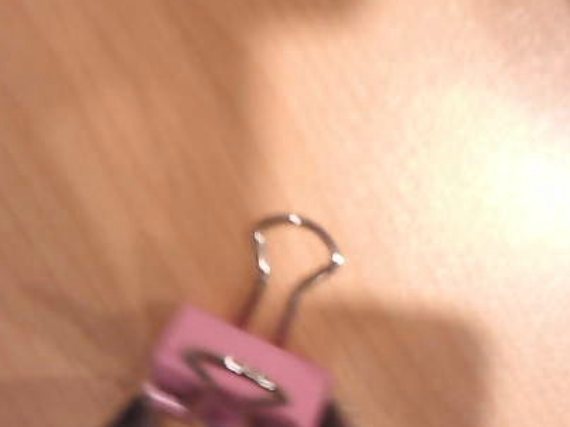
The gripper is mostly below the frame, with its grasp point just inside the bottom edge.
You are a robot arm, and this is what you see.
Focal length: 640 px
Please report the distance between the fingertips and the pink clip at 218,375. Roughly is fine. That's about 1 cm.
